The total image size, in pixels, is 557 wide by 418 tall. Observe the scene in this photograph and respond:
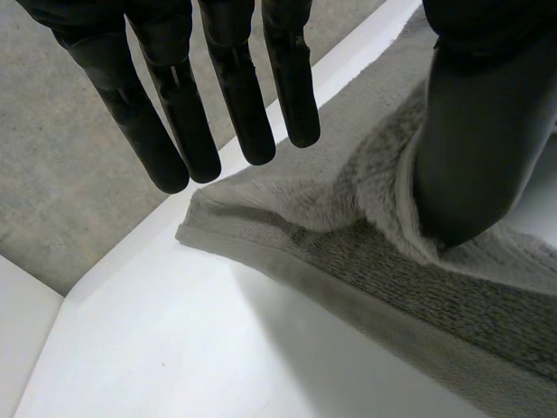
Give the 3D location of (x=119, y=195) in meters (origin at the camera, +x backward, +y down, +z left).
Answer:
(-0.638, -0.024, 0.286)

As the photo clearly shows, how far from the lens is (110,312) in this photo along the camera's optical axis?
16.59 inches

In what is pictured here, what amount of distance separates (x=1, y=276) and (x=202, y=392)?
513 millimetres

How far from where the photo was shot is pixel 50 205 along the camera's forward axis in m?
0.605

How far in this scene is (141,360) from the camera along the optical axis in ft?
0.965

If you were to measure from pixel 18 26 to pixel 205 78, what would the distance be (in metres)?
0.280

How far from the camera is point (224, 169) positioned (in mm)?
548

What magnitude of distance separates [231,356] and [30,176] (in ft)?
1.779

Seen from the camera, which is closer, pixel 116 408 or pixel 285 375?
pixel 285 375

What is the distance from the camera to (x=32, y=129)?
56.7cm

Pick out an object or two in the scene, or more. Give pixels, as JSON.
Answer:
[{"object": "towel", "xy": [398, 272]}]

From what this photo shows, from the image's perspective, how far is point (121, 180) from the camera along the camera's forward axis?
0.632 m

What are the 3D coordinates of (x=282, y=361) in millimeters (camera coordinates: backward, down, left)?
(-197, 85, -2)

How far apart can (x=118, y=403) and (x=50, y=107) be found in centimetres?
49.4

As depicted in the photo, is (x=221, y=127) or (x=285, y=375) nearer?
(x=285, y=375)

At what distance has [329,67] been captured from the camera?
60.9 cm

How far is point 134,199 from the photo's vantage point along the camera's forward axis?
2.126 feet
